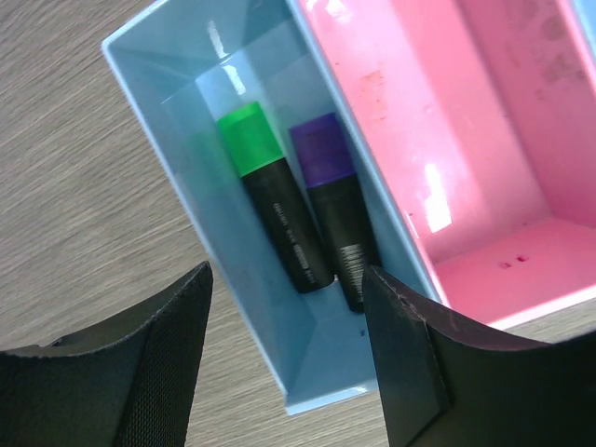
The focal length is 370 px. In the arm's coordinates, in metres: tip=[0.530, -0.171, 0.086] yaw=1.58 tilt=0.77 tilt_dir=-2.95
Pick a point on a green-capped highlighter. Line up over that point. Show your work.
Green-capped highlighter: at (249, 139)
Spot straight below the gripper: (307, 248)
Error right in the picture ~ -0.029 m
Error up in the picture ~ 0.057 m
Picture right, in the arm's axes = (cos(yaw), sin(yaw)) = (cos(1.58), sin(1.58)) = (-0.009, 1.000)
Picture up, in the arm's axes = (-sin(yaw), cos(yaw)) = (-1.000, -0.009)
Move = error right * picture right + error up * picture up = -0.029 * (-0.009, 1.000) + 0.057 * (-1.000, -0.009) = (-0.057, -0.030) m
Goal = tip + move = (0.530, -0.171) + (-0.057, -0.030) = (0.473, -0.201) m
Distance to move = sqrt((-0.057)**2 + (-0.030)**2) = 0.064 m
Lined up to begin with (within 0.02 m)? 0.064 >= 0.02, so no
